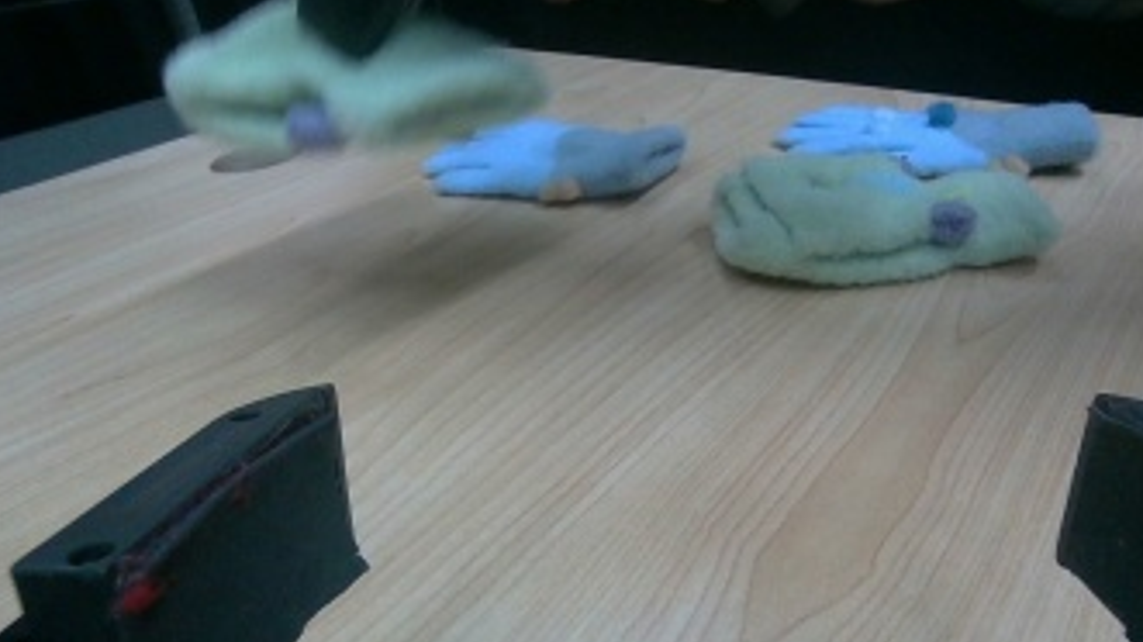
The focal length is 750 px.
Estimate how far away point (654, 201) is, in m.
0.33
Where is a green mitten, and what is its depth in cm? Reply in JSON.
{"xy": [271, 91], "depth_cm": 22.3}
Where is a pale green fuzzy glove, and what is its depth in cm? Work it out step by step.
Position in the image: (827, 219)
Endpoints: (716, 220), (1054, 220)
Apparent size = 1054 − 716 = 338 px
Actual size ≈ 11.7 cm
Depth = focal length × actual size ÷ apparent size = 750 × 11.7 ÷ 338 = 26.0 cm
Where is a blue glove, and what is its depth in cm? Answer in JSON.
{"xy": [547, 160], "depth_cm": 35.1}
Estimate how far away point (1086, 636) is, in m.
0.14
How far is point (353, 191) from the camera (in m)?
0.37
